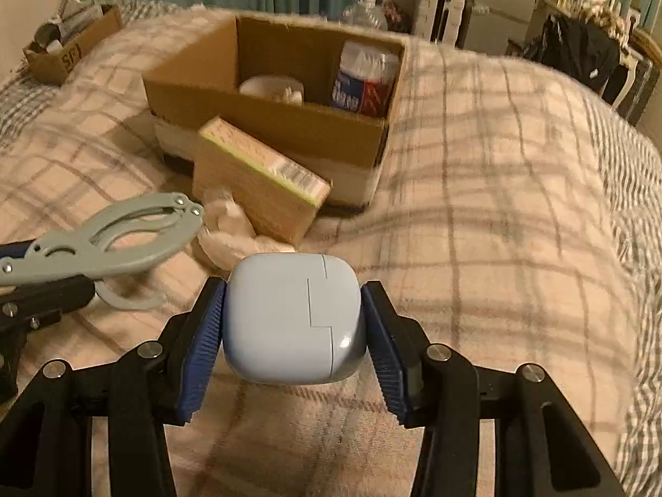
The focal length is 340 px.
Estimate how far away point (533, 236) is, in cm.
19.0
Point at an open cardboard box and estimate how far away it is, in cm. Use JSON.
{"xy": [273, 118], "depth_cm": 24.7}
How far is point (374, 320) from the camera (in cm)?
9.3
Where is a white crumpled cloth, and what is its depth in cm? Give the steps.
Pixel: (227, 235)
Endpoints: (212, 267), (250, 222)
Apparent size = sqrt((250 - 212)**2 + (267 - 222)**2) = 59 px
Physical size ~ 4.6 cm
Distance = focal length * physical size / apparent size = 340 * 4.6 / 59 = 26.5 cm
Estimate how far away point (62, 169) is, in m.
0.255
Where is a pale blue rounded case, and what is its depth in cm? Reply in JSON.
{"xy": [292, 317], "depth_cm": 9.6}
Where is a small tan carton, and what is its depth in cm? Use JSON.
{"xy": [259, 183], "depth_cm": 23.8}
